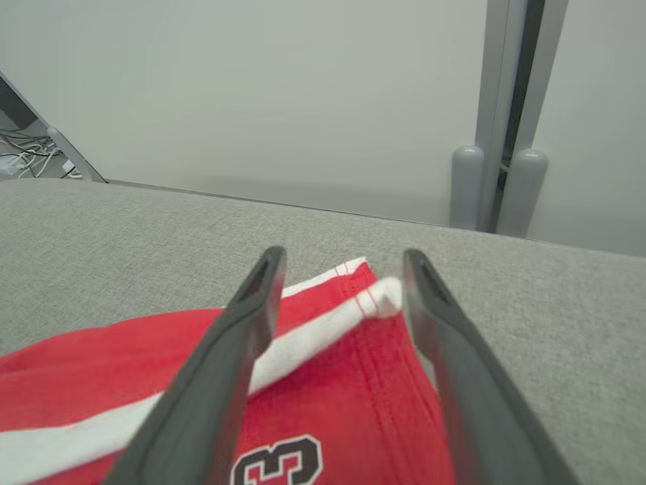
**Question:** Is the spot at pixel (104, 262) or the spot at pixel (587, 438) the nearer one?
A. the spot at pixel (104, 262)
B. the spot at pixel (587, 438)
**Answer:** B

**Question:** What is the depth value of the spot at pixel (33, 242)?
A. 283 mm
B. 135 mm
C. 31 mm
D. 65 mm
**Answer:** A

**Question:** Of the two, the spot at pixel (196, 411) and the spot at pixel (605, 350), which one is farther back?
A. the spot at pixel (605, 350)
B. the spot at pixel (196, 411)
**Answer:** A

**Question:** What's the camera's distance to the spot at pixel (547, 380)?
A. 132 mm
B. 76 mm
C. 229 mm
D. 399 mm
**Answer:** A

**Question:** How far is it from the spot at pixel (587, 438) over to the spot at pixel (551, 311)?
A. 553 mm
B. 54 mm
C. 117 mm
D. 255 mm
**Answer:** B

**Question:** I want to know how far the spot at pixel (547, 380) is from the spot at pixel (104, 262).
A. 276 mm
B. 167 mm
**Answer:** A

